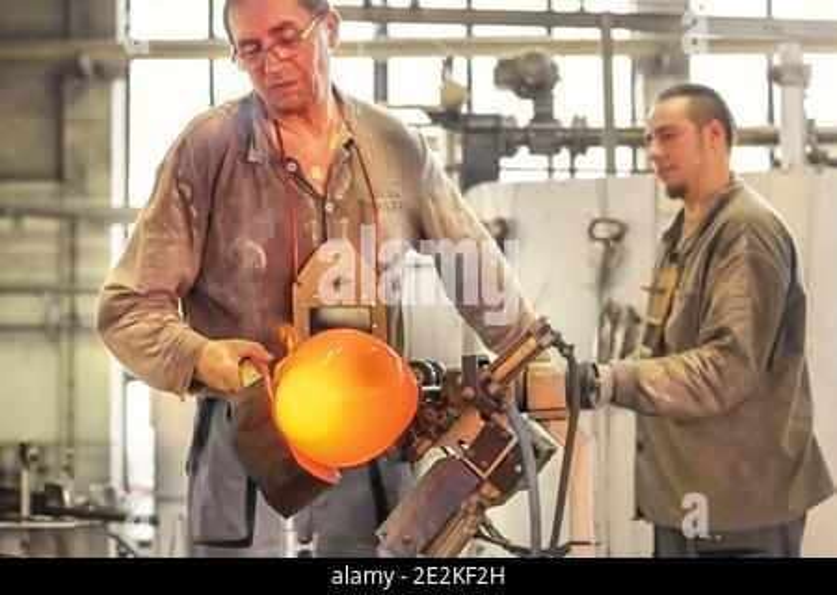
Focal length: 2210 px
1. From this vantage point, how far off is the dark trousers at <731, 542> (m)? Round it.
4.0
2. What's the depth of the eyeglasses in this frame (m)? Round it.
3.8
3. How far is the glowing molten glass at <343, 398> to the eyeglasses at <276, 45> (m)? Round it.
0.7
4. Looking at this photo, what's the depth of the glowing molten glass (m)? Round it.
3.5
